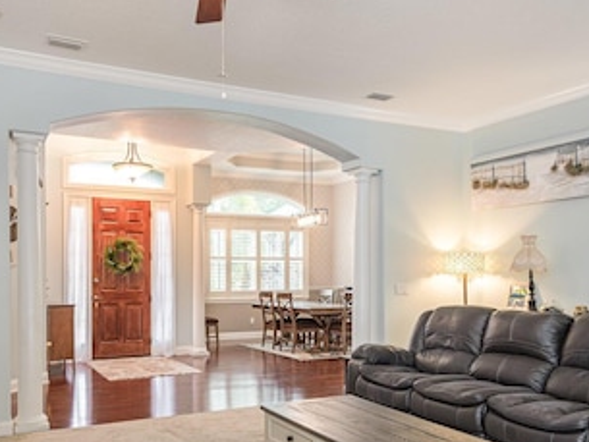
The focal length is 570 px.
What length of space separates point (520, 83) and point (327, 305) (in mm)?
4447

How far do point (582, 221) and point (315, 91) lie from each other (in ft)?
8.98

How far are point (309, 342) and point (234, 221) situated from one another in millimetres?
2744

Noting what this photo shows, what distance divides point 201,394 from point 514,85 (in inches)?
167

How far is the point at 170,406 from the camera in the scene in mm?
5226

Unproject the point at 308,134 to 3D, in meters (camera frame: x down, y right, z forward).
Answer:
(-0.85, 0.11, 5.93)

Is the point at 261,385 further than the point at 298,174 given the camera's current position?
No

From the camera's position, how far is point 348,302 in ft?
31.7

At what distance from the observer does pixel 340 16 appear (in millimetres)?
4054

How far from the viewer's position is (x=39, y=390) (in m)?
4.34

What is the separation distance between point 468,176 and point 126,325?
17.7 feet

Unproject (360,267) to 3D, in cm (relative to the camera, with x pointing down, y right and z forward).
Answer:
(53, 69, 631)

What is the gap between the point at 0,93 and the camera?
4358 mm

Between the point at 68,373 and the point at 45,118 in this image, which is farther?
the point at 68,373

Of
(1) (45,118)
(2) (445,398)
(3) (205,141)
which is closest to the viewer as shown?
(2) (445,398)

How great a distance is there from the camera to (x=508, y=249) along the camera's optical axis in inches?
247

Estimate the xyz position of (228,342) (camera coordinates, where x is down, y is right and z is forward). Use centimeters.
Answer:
(226, -123, 1018)

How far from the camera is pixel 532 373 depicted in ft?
13.1

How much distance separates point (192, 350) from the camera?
8.82m

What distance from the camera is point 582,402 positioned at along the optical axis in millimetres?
3566

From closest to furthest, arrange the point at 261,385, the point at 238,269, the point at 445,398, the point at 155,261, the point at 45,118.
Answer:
the point at 445,398 → the point at 45,118 → the point at 261,385 → the point at 155,261 → the point at 238,269

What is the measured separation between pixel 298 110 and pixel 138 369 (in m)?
4.05

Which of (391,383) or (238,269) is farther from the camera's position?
(238,269)
